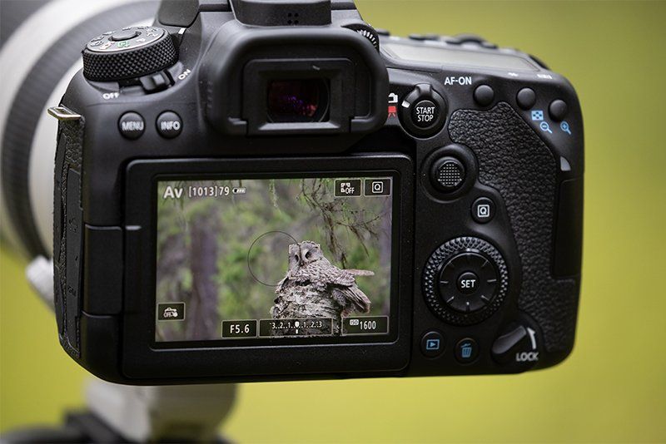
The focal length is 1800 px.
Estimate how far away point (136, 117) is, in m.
0.459
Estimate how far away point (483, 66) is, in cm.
49.3
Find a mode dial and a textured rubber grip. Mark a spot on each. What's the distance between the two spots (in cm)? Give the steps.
Mode dial: at (128, 53), depth ≈ 46.2 cm
Textured rubber grip: at (524, 209), depth ≈ 49.7 cm
Gap in the image plane ≈ 11.3 cm
Depth gap = 49.7 − 46.2 = 3.5 cm
Distance = √(gap in the image plane² + depth gap²) = √(11.3² + 3.5²) = 11.8 cm
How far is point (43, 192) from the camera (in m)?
0.573
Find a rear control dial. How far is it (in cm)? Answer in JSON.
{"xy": [465, 281], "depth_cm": 49.2}
